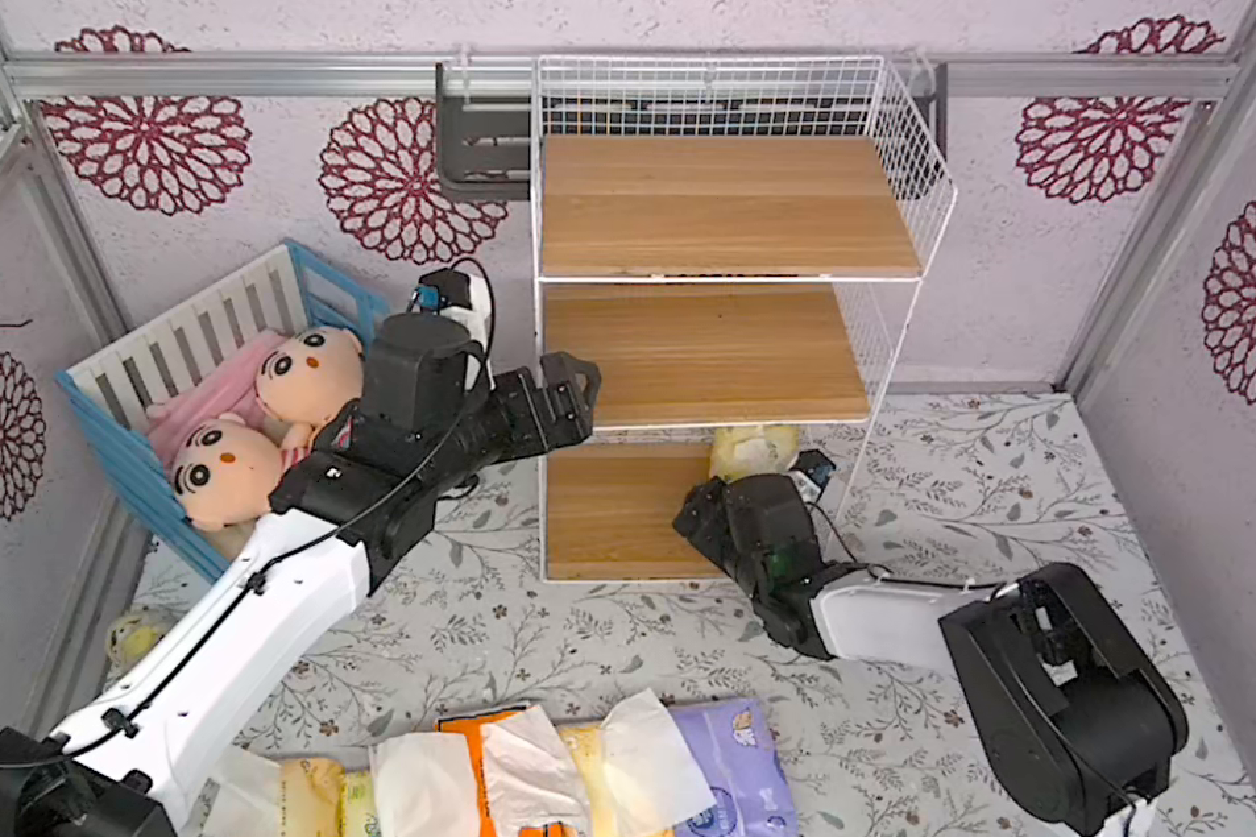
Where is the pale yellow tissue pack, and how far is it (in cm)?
(638, 783), 85.3 cm
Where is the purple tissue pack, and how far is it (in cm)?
(755, 811), 85.0 cm
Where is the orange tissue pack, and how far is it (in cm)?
(531, 806), 79.9 cm
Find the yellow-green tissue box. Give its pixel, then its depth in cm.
(405, 817), 82.2 cm
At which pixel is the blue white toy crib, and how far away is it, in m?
(119, 386), 1.005 m
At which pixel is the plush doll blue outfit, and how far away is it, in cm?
(324, 377), 102.3 cm
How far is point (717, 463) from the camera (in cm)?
110.9
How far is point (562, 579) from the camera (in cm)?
105.9
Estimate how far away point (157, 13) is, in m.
0.919
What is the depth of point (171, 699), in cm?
47.1
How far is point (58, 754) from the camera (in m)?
0.446
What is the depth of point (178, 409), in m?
1.069
